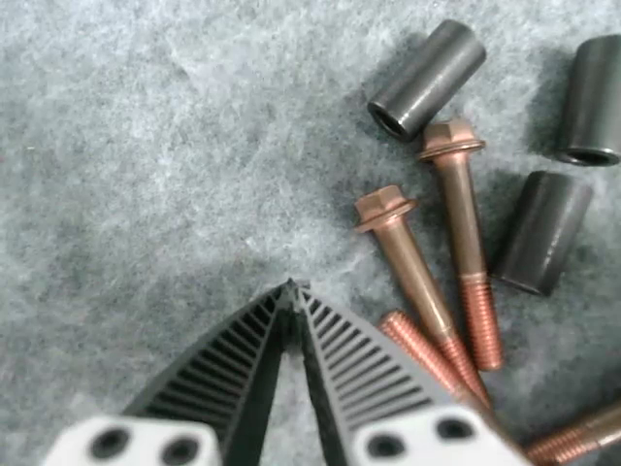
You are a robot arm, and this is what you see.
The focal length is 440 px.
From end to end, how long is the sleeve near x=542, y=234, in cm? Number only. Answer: 3.3
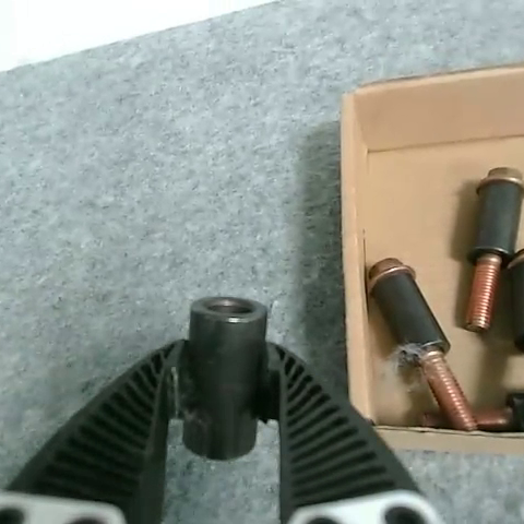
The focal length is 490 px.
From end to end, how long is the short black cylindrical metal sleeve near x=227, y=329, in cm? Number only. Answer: 4.1
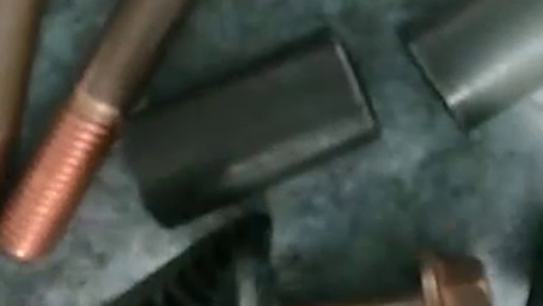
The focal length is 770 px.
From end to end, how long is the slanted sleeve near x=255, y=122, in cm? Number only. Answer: 3.2
